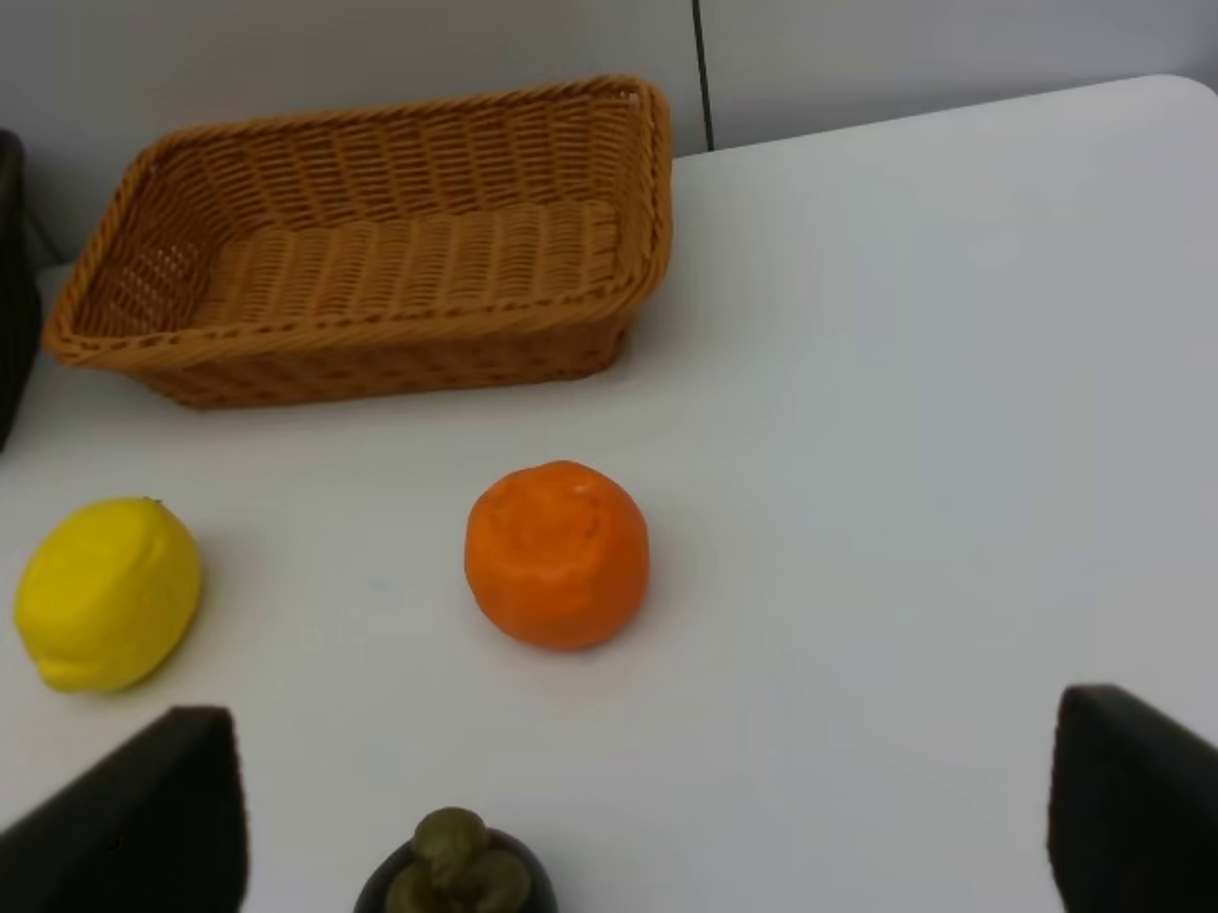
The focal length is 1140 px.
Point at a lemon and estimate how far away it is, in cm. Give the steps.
Location: (107, 592)
Edge pixels: (47, 536), (168, 657)
Apparent span = √((168 − 47)² + (657 − 536)²) = 171 px
Physical span ≈ 6.7 cm
Distance from the camera = focal length × physical span ÷ apparent span = 1140 × 6.7 ÷ 171 = 44.7 cm
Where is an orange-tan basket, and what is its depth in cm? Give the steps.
Location: (360, 360)
Edge pixels: (61, 292), (673, 217)
Apparent span = √((673 − 61)² + (292 − 217)²) = 617 px
Physical span ≈ 29.1 cm
Distance from the camera = focal length × physical span ÷ apparent span = 1140 × 29.1 ÷ 617 = 53.8 cm
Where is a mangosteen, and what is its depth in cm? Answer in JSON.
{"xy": [457, 866], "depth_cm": 33.6}
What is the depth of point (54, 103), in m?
0.661
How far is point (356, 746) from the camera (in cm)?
43.4
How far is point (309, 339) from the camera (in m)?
0.491
